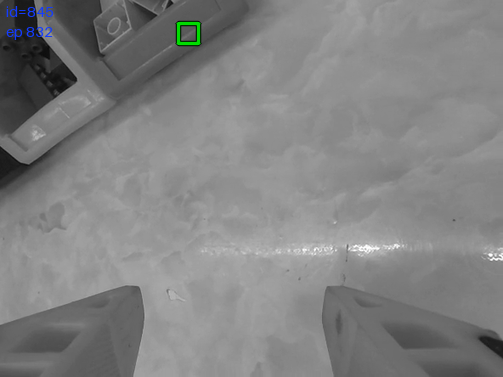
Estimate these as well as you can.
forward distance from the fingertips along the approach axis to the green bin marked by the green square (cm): 17.2
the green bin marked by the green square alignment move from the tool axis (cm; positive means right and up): (-2.8, 6.2)
